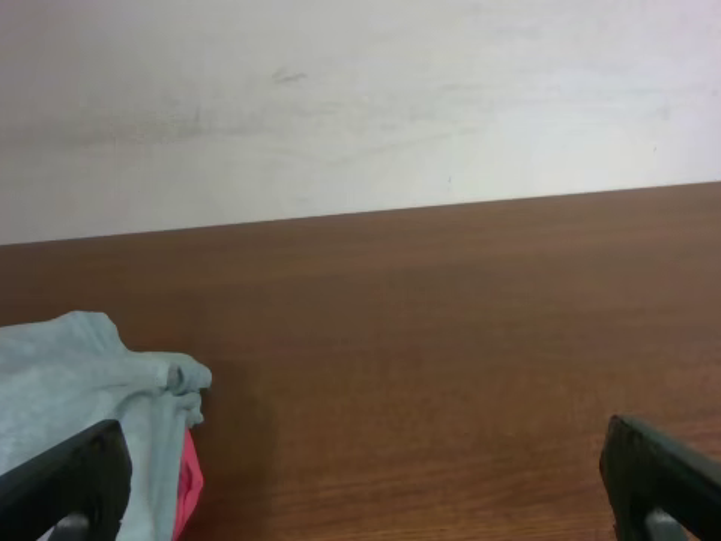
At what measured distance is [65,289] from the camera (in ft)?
1.67

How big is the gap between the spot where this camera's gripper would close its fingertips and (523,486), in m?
0.22

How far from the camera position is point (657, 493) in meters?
0.08

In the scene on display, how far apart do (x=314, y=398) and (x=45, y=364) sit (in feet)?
0.54

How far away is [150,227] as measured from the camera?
2.042 ft

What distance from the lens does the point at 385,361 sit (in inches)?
14.78

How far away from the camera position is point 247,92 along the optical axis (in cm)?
55.2

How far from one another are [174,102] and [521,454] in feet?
1.65

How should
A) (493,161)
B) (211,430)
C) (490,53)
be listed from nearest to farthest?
(211,430)
(490,53)
(493,161)

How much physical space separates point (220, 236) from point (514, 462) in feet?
1.43

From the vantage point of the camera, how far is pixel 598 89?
22.48 inches

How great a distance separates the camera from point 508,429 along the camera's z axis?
310 mm

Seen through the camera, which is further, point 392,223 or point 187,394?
point 392,223

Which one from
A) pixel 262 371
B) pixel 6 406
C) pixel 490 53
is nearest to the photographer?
pixel 6 406

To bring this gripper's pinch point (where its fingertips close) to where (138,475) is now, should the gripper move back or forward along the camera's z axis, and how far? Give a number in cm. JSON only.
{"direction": "forward", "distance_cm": 12.5}

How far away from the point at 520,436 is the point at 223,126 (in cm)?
45.9

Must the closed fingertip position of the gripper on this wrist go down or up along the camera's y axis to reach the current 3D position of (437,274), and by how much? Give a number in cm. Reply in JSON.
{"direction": "up", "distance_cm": 3.0}

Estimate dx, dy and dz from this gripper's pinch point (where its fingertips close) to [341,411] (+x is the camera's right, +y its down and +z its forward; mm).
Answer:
(-14, 62, 240)

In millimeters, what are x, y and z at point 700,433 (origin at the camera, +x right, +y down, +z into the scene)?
(210, 101, 294)

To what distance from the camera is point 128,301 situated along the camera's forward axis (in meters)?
0.48

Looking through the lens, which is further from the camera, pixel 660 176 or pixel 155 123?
pixel 660 176

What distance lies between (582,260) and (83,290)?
0.51 meters

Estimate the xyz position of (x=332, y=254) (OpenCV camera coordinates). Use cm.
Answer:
(-3.0, -1.7, 53.4)

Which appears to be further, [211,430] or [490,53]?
[490,53]

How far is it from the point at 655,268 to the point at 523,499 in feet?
1.01

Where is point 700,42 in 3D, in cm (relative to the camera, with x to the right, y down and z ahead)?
(39.3, -26.3, 55.1)

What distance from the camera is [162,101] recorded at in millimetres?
552
